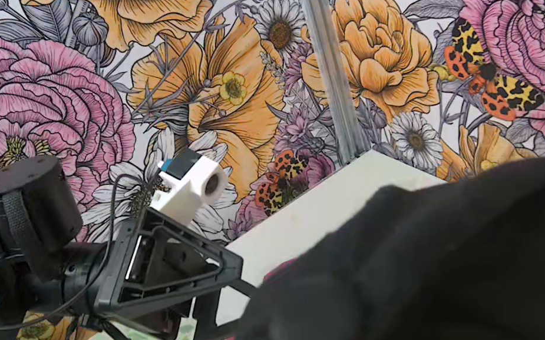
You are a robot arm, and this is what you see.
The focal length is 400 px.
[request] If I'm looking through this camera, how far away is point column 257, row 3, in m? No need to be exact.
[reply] 0.71 m
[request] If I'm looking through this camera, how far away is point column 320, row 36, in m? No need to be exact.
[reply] 0.78 m
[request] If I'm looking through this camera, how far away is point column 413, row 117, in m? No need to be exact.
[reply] 0.71 m
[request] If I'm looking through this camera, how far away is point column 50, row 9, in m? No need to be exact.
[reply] 0.57 m
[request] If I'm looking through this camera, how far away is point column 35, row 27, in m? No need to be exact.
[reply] 0.57 m
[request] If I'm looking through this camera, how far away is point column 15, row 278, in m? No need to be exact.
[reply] 0.31 m
